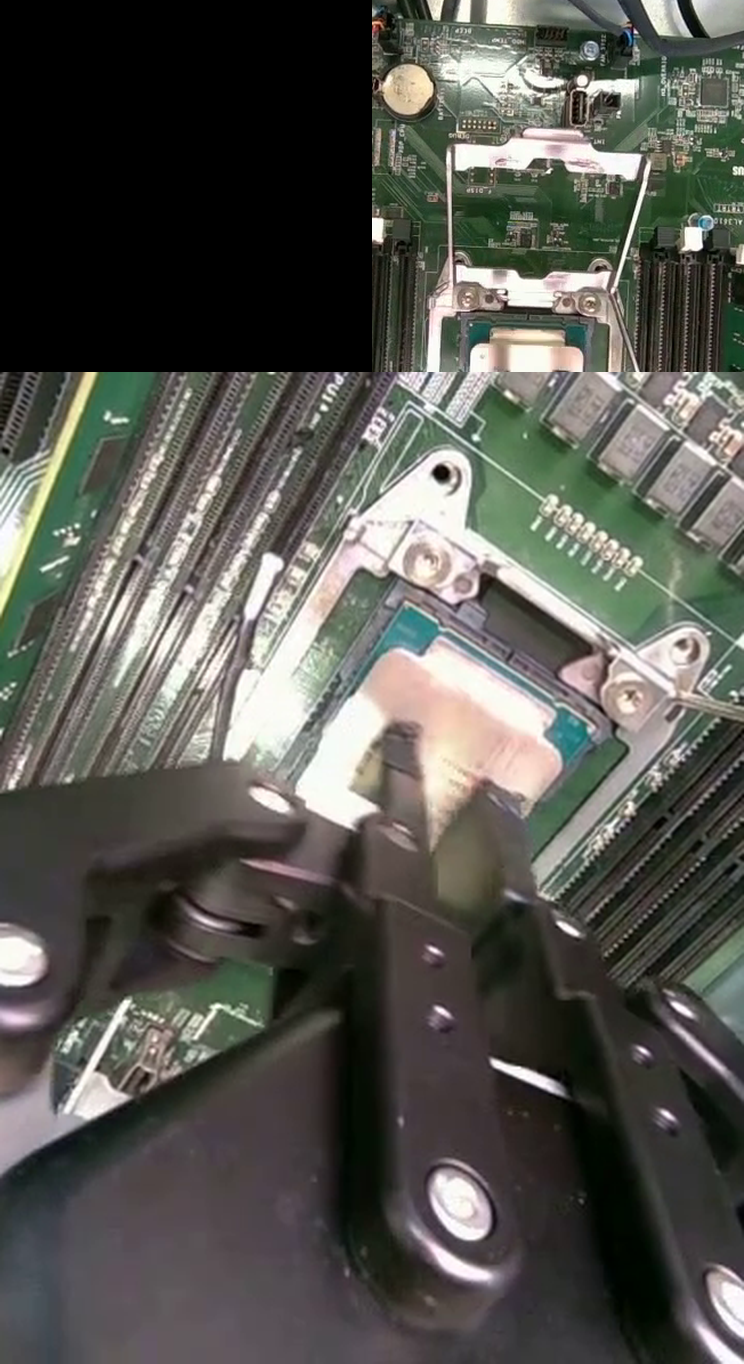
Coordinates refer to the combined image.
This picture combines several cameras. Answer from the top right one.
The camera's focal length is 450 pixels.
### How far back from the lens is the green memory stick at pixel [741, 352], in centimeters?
16.8 cm.

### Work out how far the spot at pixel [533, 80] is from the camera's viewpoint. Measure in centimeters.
18.3 cm.

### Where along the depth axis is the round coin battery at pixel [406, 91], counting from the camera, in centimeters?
16.9 cm.

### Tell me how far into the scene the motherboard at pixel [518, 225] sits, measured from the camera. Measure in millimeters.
177 mm.

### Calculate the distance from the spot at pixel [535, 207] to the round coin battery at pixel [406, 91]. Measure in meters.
0.067 m.

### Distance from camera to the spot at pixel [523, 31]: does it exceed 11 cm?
Yes.

